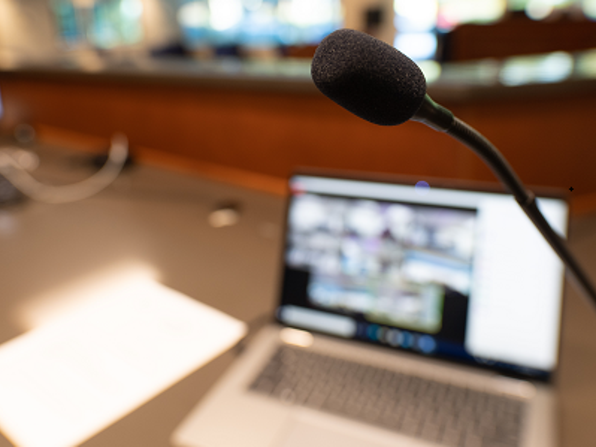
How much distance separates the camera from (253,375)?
2.21 feet

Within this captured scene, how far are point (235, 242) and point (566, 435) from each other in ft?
2.38

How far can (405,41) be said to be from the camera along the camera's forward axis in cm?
483

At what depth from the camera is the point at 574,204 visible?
1203 millimetres

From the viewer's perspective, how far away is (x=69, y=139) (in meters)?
2.08

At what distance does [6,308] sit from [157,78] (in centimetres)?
96

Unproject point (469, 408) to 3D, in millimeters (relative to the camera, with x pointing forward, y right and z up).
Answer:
(611, 206, -223)

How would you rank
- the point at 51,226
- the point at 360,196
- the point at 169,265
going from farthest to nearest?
the point at 51,226, the point at 169,265, the point at 360,196

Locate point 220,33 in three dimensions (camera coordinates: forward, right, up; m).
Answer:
(8.78, -1.39, 3.36)

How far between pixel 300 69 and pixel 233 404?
1.11 m

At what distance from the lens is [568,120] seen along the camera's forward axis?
111cm

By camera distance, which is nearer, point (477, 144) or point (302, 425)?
point (477, 144)

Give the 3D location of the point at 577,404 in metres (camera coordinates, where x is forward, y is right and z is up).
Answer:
(0.64, 0.35, -0.23)

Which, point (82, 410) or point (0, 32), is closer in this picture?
point (82, 410)

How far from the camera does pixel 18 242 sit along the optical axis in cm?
113

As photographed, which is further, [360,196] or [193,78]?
[193,78]

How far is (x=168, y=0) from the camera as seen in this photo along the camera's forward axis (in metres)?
9.05

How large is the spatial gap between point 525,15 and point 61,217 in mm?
6053

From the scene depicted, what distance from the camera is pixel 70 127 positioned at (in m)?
2.05

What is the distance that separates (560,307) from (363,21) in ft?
18.0

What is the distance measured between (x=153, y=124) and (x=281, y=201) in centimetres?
64

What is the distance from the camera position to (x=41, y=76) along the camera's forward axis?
6.80 feet

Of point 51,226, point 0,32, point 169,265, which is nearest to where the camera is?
point 169,265
